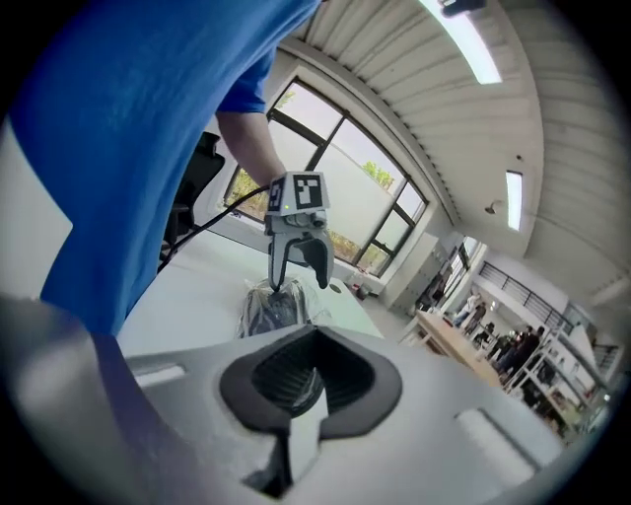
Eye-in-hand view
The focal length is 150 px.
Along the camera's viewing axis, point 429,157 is 2.0 m out.
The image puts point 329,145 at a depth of 2.0 m.
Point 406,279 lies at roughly 2.8 m from the camera.
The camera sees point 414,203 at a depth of 3.0 m.
